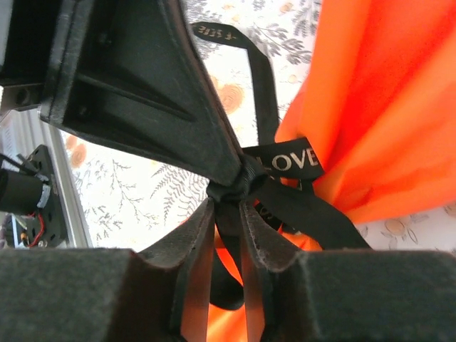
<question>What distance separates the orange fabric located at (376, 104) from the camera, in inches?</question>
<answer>Approximately 6.9 in</answer>
